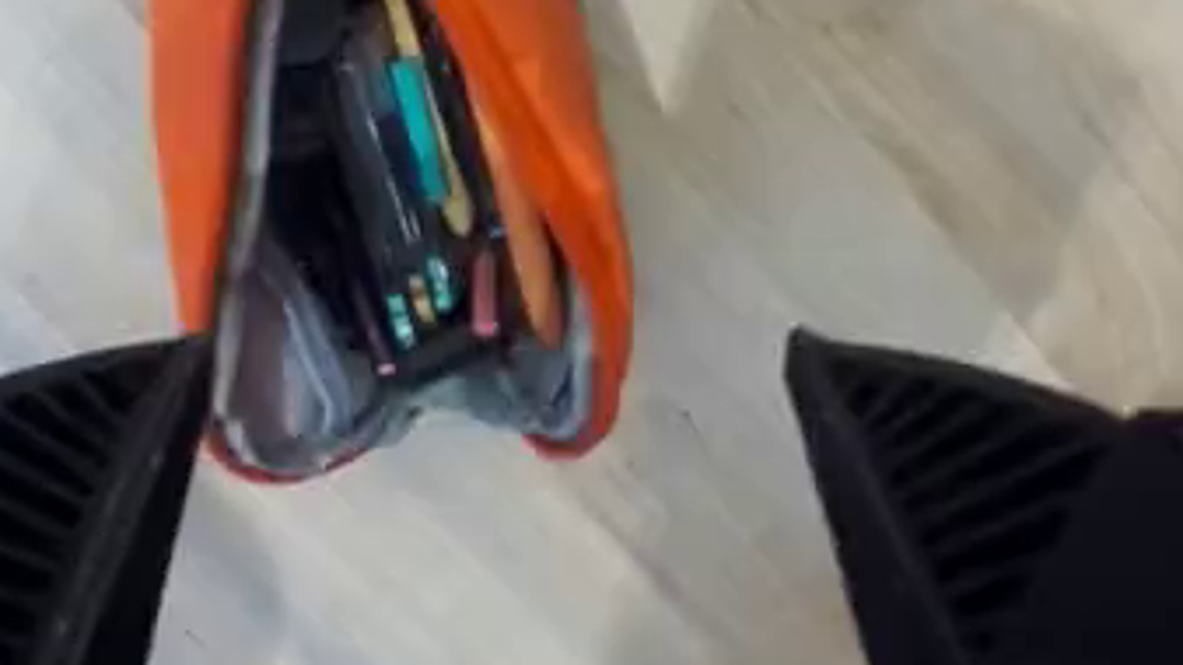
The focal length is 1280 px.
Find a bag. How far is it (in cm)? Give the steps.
Pixel: (390, 208)
Endpoints: (154, 73), (582, 30)
Apparent size = √((582 − 154)² + (73 − 30)²) = 430 px
Physical size ≈ 10.3 cm
Depth = focal length × physical size ÷ apparent size = 1280 × 10.3 ÷ 430 = 30.7 cm
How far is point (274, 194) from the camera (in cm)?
33.8
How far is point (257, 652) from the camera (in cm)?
43.5
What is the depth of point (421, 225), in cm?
34.0
